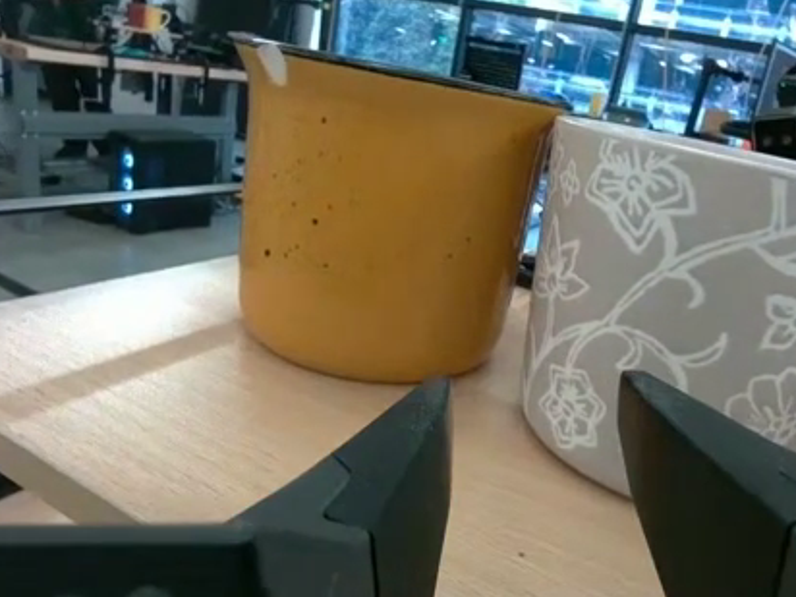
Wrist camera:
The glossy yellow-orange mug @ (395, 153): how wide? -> about 3.6 inches
